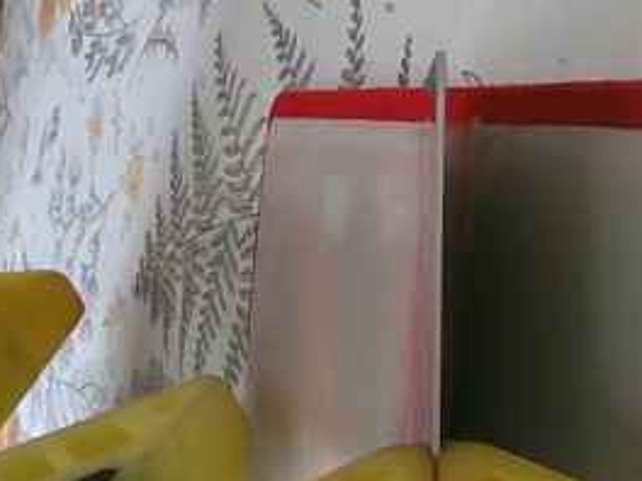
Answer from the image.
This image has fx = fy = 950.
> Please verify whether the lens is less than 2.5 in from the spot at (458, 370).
No
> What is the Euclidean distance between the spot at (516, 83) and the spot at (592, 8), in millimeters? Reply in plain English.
Going straight from the spot at (516, 83) to the spot at (592, 8) covers 18 mm.
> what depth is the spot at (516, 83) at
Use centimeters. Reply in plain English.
From the lens, the spot at (516, 83) is about 14 cm away.
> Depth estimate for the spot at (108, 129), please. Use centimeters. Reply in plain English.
Seen from the camera, the spot at (108, 129) lies at a depth of 34 cm.
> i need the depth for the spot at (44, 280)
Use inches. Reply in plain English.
In camera coordinates, the spot at (44, 280) has a depth of 10 in.
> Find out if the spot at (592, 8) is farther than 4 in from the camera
Yes
